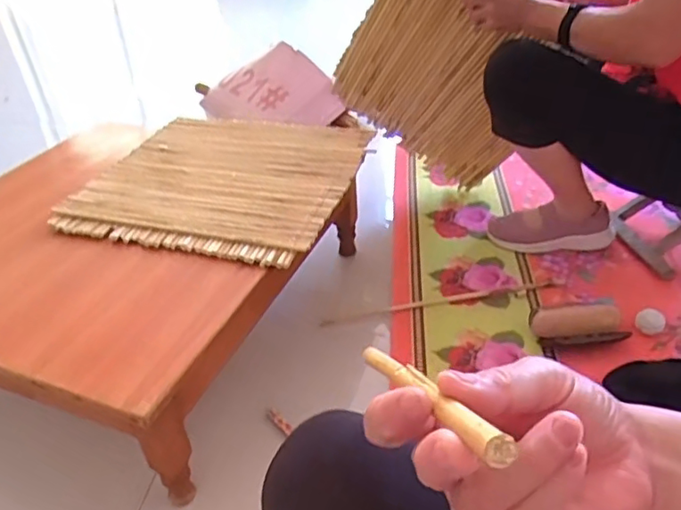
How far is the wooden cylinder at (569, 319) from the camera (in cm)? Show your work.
Endpoints: (529, 324), (620, 316)
Real size ≈ 16.2 cm
Size in the image = sqrt((620 - 529)^2 + (324 - 316)^2) = 91 px
Focal length ≈ 580 px
Distance from the camera = focal length * real size / size in the image = 580 * 16.2 / 91 = 103.3 cm
